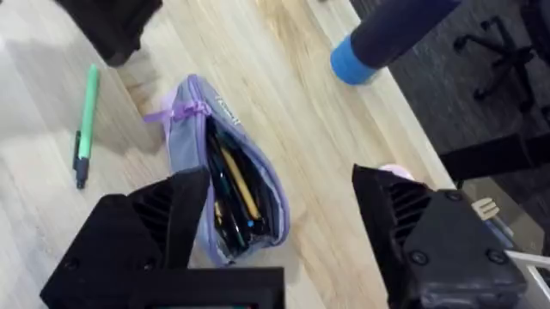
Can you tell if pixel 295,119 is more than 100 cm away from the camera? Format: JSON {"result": false}
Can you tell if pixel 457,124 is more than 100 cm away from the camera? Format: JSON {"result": true}
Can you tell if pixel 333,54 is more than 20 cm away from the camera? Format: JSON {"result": true}
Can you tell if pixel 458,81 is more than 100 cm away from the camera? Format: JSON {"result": true}
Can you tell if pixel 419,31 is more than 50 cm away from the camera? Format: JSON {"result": false}
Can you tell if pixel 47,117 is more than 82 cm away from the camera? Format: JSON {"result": false}
